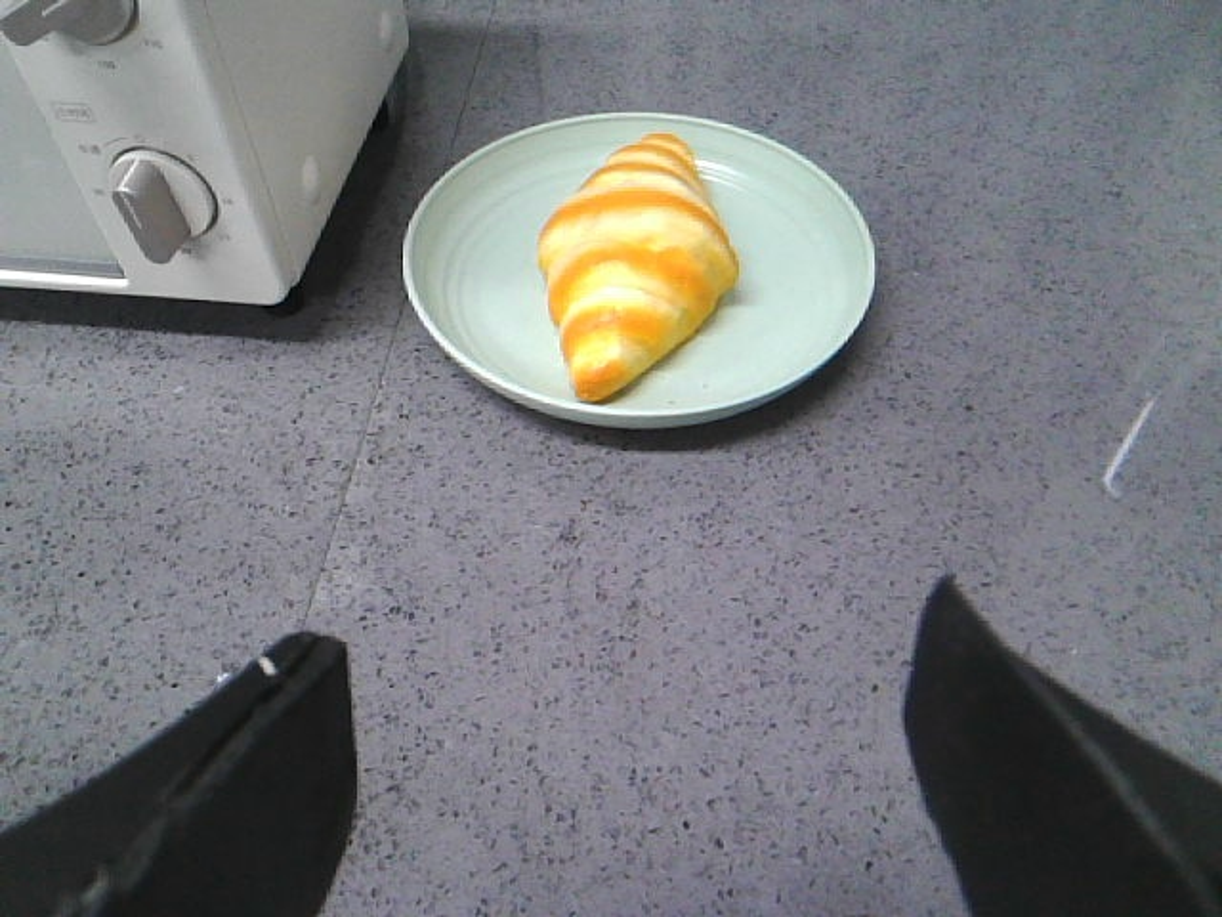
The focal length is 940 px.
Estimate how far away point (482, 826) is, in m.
0.271
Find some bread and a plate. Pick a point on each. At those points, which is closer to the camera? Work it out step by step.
Bread: pixel (638, 262), depth ~ 36.4 cm
Plate: pixel (799, 234), depth ~ 42.7 cm
Compare the depths: 36.4 < 42.7
Closer to the camera: bread
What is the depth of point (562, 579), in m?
0.324
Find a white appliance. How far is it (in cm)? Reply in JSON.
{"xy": [184, 134], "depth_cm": 31.2}
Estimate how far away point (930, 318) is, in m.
0.407
